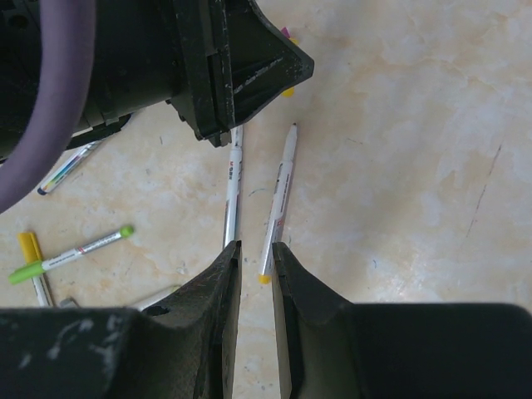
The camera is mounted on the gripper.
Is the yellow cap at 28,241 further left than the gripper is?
yes
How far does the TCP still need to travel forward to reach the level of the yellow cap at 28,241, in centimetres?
Still 10cm.
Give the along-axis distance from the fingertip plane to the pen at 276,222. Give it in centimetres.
The pen at 276,222: 7cm.
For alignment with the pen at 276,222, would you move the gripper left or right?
The pen at 276,222? right.
